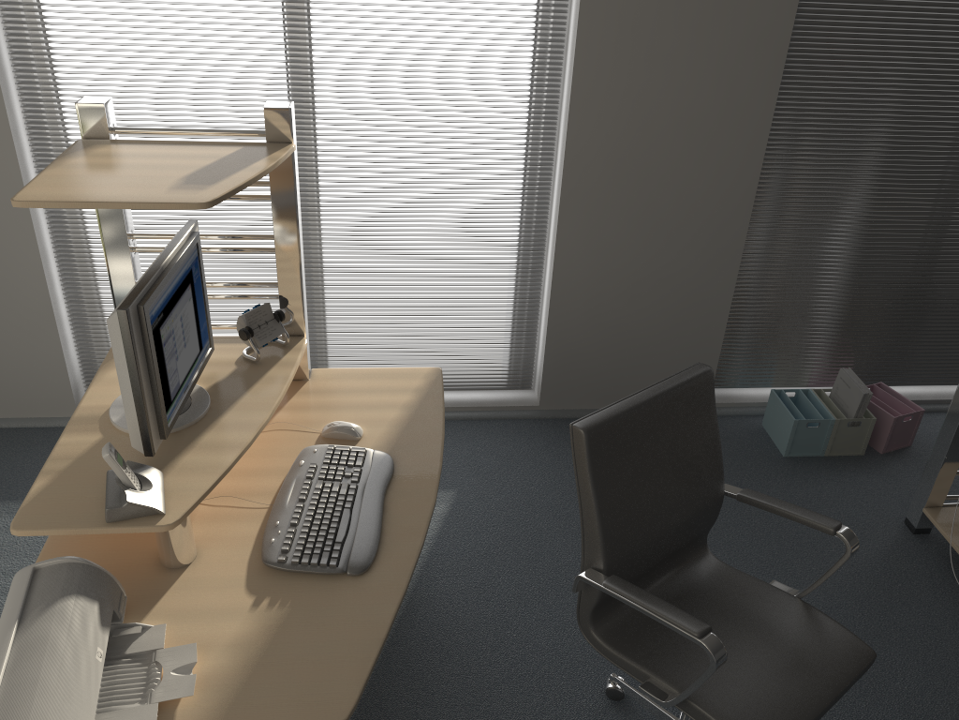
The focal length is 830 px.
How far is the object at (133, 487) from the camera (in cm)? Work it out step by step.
Endpoints: (110, 442), (110, 522)
True span: about 17.2 cm
Apparent span = 522 - 442 = 80 px
Depth = focal length * true span / apparent span = 830 * 17.2 / 80 = 178.4 cm
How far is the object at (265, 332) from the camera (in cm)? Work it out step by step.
Endpoints: (239, 336), (293, 313)
True span: about 16.7 cm
Apparent span = sqrt((293 - 239)^2 + (336 - 313)^2) = 59 px
Depth = focal length * true span / apparent span = 830 * 16.7 / 59 = 234.9 cm
